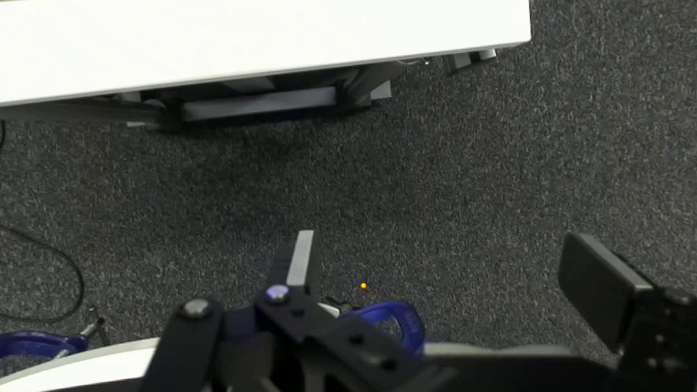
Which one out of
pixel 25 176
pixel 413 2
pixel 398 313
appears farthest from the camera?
pixel 25 176

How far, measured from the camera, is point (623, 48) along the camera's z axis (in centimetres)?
114.2

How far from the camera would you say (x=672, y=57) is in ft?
3.789

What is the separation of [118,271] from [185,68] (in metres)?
0.941

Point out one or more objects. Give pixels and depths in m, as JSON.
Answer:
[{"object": "blue clamp", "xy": [413, 332], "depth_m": 0.444}]

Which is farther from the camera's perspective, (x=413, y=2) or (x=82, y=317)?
(x=82, y=317)

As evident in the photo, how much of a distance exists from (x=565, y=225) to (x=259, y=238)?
82.2cm

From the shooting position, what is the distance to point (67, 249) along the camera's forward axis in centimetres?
111.2

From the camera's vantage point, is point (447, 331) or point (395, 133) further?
point (447, 331)

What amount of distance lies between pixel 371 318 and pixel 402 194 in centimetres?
65.8

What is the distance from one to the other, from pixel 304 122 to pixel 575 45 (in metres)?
0.721

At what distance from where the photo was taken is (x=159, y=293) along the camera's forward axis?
1.146m

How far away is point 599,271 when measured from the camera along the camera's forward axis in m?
0.136

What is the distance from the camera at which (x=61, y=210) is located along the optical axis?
1.097m

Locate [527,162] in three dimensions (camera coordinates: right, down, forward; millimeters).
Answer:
(472, -88, 1168)

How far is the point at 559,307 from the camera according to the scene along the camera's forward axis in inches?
48.70

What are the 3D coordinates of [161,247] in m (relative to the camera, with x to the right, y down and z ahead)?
(-0.473, 0.130, 1.128)

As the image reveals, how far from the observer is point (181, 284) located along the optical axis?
3.763 feet
